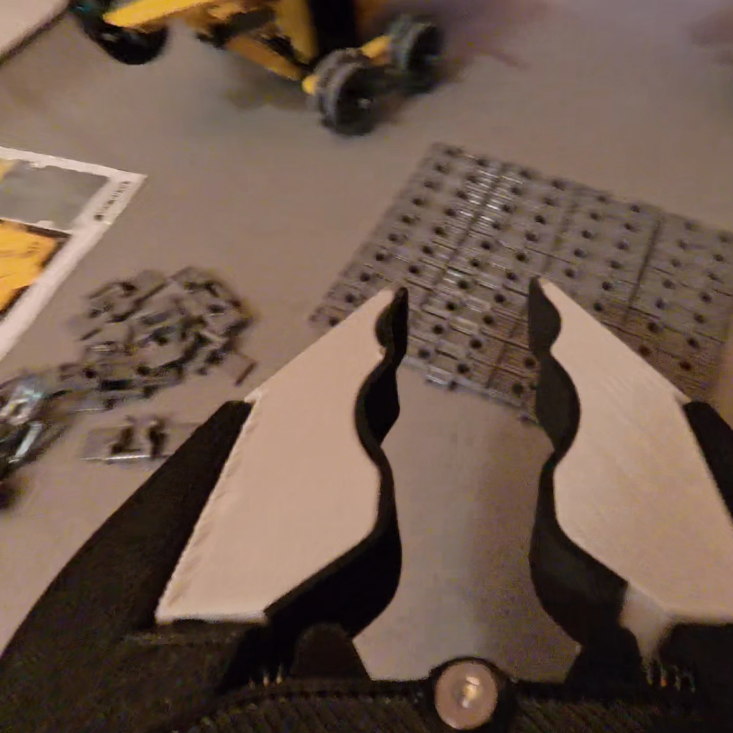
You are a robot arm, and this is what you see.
**Compute the norm of the vector from the spot at pixel 328,692 to the spot at pixel 410,198. Use m.**
0.225 meters

**What's the z-distance of the spot at pixel 264,112 from the camera (m)?**
0.303 meters

**Is the spot at pixel 195,263 set back farther from the camera than the spot at pixel 463,57? Reply YES or NO.**
NO

**What is the true 3D distance from the spot at pixel 463,57 to the spot at pixel 264,112 (m)?**
0.118 meters

